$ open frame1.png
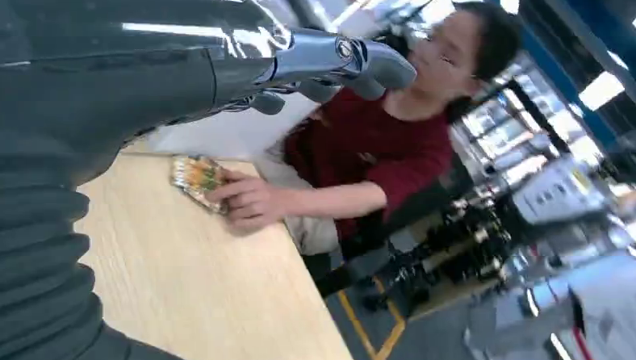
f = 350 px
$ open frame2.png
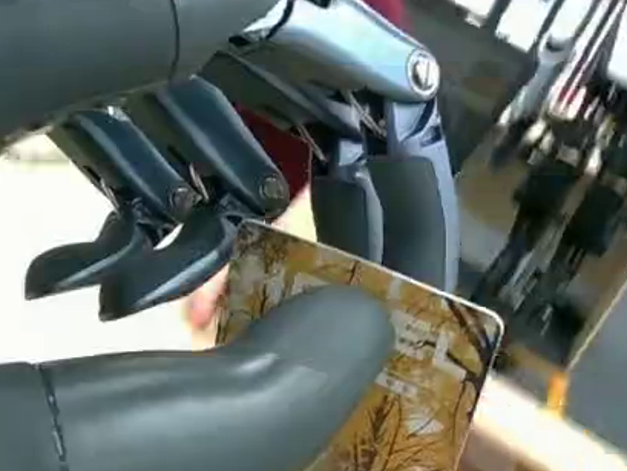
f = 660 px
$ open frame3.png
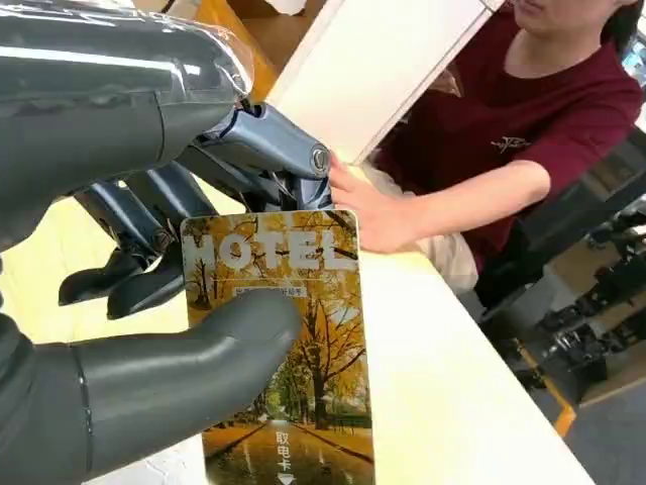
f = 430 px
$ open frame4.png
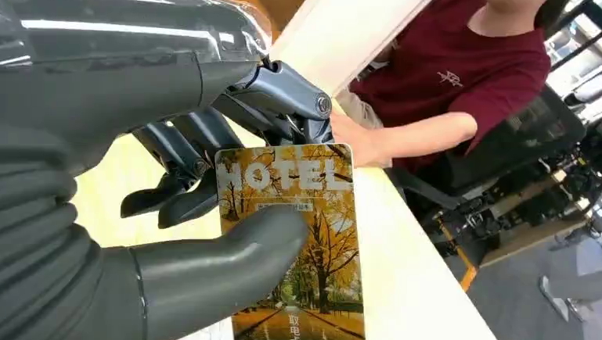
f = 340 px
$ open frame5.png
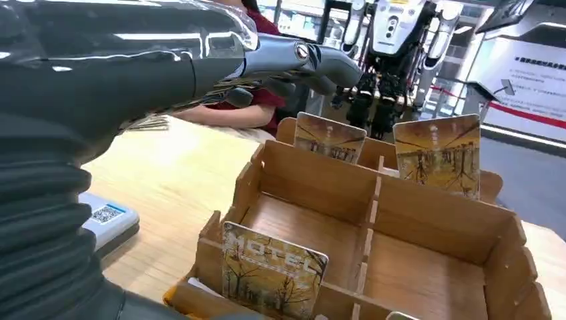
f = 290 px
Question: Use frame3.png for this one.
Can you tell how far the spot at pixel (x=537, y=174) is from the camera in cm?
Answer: From where the picture was taken, the spot at pixel (x=537, y=174) is about 55.1 cm away.

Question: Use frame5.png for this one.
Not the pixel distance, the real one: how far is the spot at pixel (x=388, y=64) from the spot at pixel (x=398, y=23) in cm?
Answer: distance from the spot at pixel (x=388, y=64) to the spot at pixel (x=398, y=23) is roughly 24.5 cm

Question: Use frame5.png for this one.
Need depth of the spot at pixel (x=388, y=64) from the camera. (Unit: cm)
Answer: The camera is separated from the spot at pixel (x=388, y=64) by 182.4 cm.

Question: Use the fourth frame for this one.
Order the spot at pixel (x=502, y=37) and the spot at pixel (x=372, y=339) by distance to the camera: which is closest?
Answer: Out of the spot at pixel (x=502, y=37) and the spot at pixel (x=372, y=339), closest to the camera is the spot at pixel (x=372, y=339).

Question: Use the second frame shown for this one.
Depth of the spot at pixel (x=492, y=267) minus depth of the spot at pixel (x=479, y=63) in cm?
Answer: The front-to-back separation from the spot at pixel (x=479, y=63) back to the spot at pixel (x=492, y=267) is 115.8 cm.

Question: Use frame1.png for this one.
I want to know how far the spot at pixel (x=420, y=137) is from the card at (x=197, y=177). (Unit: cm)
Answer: The vector from the spot at pixel (x=420, y=137) to the card at (x=197, y=177) has a length of 51.5 cm.

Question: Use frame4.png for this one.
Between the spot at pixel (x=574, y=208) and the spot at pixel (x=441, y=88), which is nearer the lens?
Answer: When the spot at pixel (x=441, y=88) and the spot at pixel (x=574, y=208) are compared by distance to the camera, the closer is the spot at pixel (x=441, y=88).

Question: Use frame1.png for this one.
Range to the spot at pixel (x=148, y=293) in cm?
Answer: The spot at pixel (x=148, y=293) sits 34.8 cm from the camera.

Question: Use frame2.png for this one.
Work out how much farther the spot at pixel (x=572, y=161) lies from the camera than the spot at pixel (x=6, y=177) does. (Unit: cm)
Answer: Depth-wise, the spot at pixel (x=572, y=161) exceeds the spot at pixel (x=6, y=177) by 135.5 cm.

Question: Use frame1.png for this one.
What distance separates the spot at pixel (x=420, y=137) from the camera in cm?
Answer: The spot at pixel (x=420, y=137) appears at a camera distance of 79.2 cm.

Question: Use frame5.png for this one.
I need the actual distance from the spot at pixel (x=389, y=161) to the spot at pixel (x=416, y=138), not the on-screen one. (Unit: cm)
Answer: Taking depth into account, the spot at pixel (x=389, y=161) and the spot at pixel (x=416, y=138) are 4.5 cm apart.

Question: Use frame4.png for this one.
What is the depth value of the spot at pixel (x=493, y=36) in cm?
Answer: Seen from the camera, the spot at pixel (x=493, y=36) lies at a depth of 66.1 cm.

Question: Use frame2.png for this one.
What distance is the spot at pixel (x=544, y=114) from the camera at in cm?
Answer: Looking through the camera, the spot at pixel (x=544, y=114) is about 198.1 cm away.

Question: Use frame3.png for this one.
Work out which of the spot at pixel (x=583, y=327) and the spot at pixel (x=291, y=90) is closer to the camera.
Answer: Out of the spot at pixel (x=583, y=327) and the spot at pixel (x=291, y=90), closest to the camera is the spot at pixel (x=291, y=90).

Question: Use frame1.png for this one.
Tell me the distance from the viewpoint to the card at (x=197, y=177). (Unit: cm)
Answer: The image puts the card at (x=197, y=177) at a depth of 49.2 cm.

